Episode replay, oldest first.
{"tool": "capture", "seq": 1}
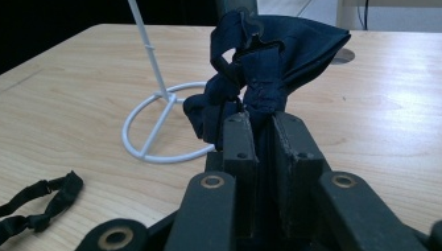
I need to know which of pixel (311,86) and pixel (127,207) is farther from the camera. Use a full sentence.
Of pixel (311,86) and pixel (127,207), the one with the larger depth is pixel (311,86).

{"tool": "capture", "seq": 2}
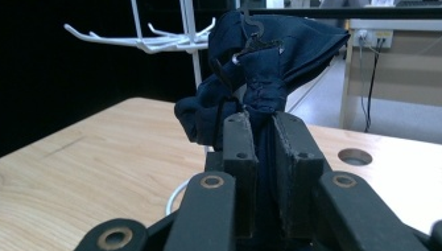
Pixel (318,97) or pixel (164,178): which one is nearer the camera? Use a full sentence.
From the camera's viewpoint, the closer of pixel (318,97) and pixel (164,178) is pixel (164,178).

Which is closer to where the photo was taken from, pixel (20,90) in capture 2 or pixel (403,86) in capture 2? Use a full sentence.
Between pixel (20,90) in capture 2 and pixel (403,86) in capture 2, the one more in the foreground is pixel (20,90) in capture 2.

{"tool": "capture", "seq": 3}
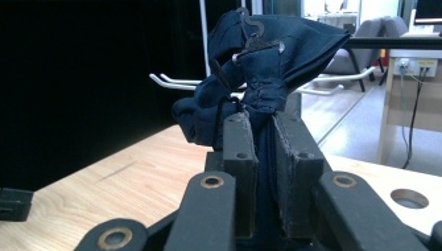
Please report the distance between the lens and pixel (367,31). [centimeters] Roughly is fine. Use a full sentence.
The z-distance from the camera to pixel (367,31) is 319 centimeters.

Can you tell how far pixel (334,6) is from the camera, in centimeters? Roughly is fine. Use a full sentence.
In this image, the depth of pixel (334,6) is roughly 414 centimeters.

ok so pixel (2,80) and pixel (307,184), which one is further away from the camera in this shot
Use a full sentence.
Of pixel (2,80) and pixel (307,184), the one sitting further away is pixel (2,80).

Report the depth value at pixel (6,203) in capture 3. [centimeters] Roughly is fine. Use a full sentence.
Along the camera's viewing axis, pixel (6,203) in capture 3 is 37 centimeters out.

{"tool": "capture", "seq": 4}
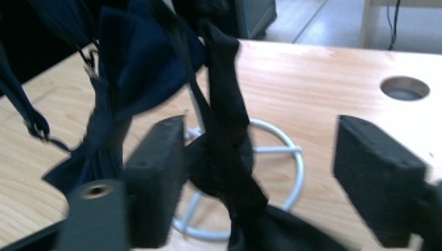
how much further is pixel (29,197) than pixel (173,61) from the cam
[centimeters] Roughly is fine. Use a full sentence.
Along the depth axis, pixel (29,197) lies beyond pixel (173,61) by 15 centimeters.

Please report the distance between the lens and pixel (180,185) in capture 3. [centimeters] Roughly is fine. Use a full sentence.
Pixel (180,185) in capture 3 appears at a camera distance of 49 centimeters.

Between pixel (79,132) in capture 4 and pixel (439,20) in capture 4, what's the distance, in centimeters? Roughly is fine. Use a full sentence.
Measured point to point, pixel (79,132) in capture 4 and pixel (439,20) in capture 4 are 213 centimeters apart.

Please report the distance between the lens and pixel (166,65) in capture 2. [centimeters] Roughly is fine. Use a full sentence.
Judging by eye, pixel (166,65) in capture 2 is 153 centimeters from the camera.

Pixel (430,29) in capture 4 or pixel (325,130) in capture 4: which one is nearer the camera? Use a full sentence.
From the camera's viewpoint, the closer of pixel (430,29) in capture 4 and pixel (325,130) in capture 4 is pixel (325,130) in capture 4.

